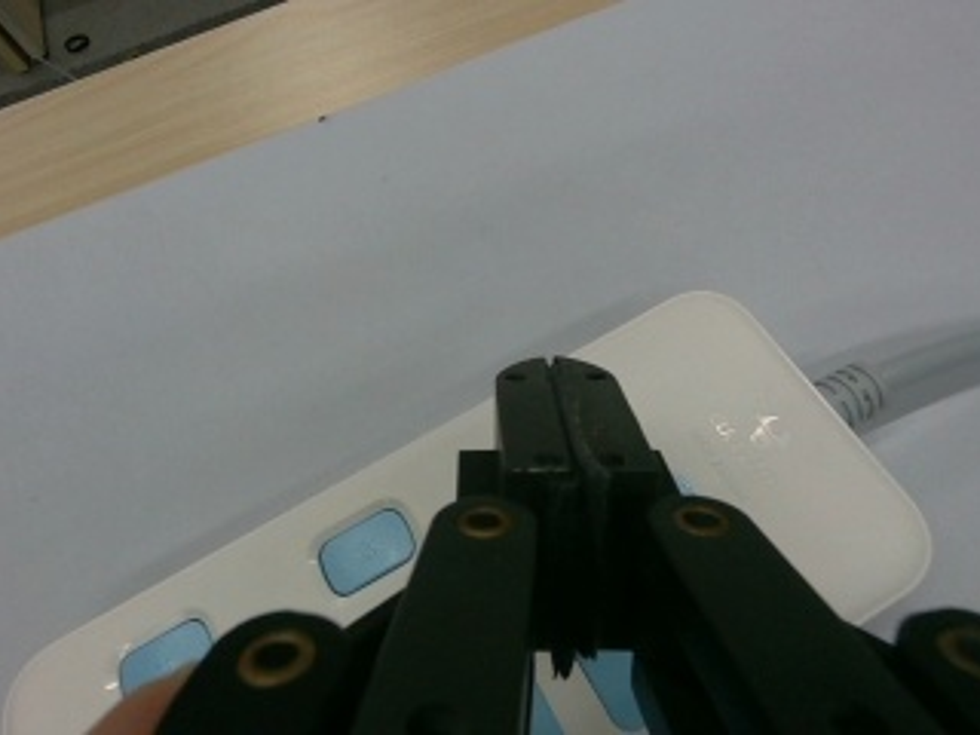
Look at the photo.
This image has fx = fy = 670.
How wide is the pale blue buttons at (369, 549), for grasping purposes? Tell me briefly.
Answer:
roughly 1.1 cm
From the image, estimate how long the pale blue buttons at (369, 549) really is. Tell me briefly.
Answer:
around 1.8 cm
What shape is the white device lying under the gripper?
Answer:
A long rectangle with rounded corners
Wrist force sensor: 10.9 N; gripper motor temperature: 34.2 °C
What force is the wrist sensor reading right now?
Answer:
10.9 N
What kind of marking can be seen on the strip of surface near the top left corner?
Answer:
A light wood grain
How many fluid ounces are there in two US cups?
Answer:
There are 16 US fluid ounces in two US cups.
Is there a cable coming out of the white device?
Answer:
Yes, a thick grey cable comes out of one end of it.
